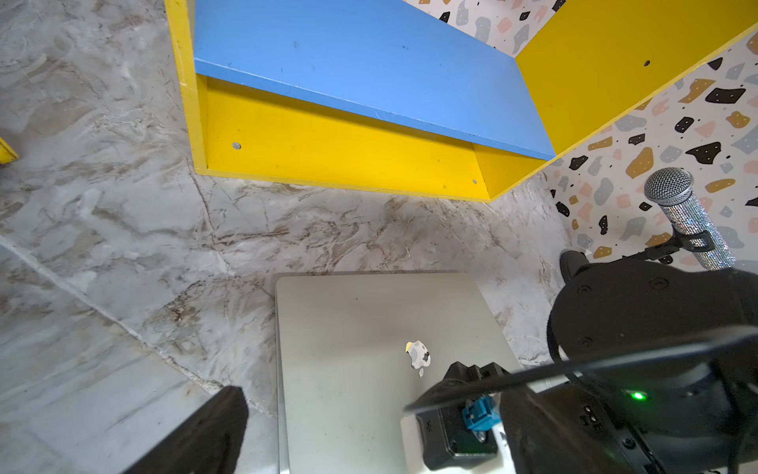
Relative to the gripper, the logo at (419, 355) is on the right.
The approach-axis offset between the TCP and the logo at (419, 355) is 19.0cm.
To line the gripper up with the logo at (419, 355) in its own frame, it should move 5.8cm to the right and 19.2cm down.
